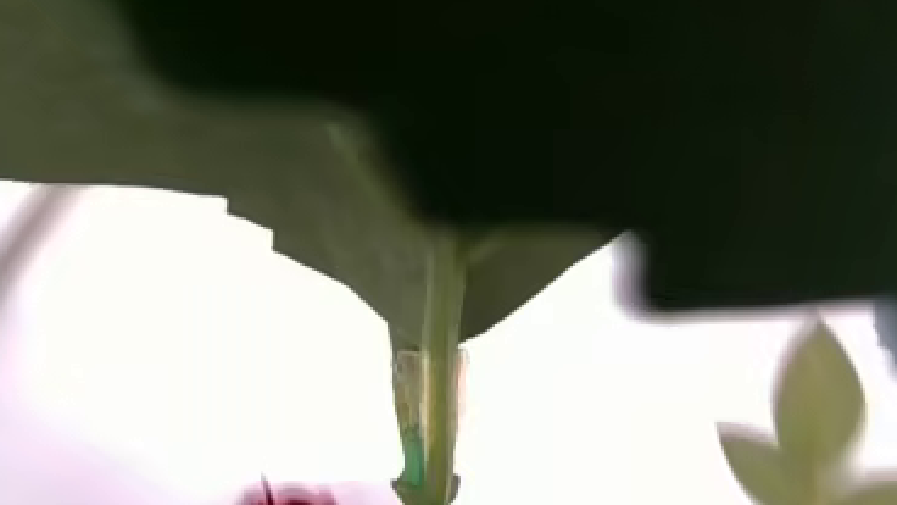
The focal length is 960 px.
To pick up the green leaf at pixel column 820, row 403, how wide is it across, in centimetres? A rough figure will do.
roughly 4 centimetres
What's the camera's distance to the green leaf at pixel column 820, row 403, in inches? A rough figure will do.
roughly 19 inches
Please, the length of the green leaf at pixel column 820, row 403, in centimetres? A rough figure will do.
roughly 7 centimetres
